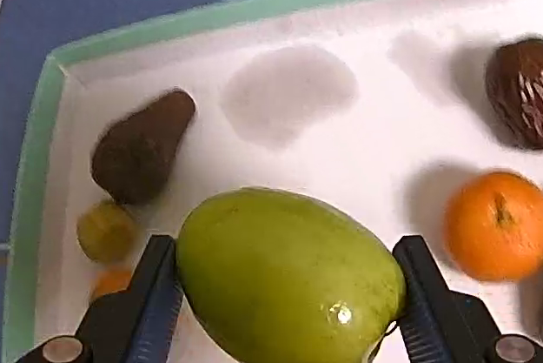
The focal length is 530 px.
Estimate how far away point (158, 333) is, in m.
0.091
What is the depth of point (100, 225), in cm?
20.7
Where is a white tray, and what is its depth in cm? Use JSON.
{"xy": [344, 92], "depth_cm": 22.9}
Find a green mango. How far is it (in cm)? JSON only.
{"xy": [286, 281], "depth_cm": 9.3}
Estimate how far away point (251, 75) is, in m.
0.245
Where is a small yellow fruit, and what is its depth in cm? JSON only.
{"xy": [108, 230], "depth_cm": 20.6}
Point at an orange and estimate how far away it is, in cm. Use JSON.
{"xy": [499, 222], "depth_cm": 15.7}
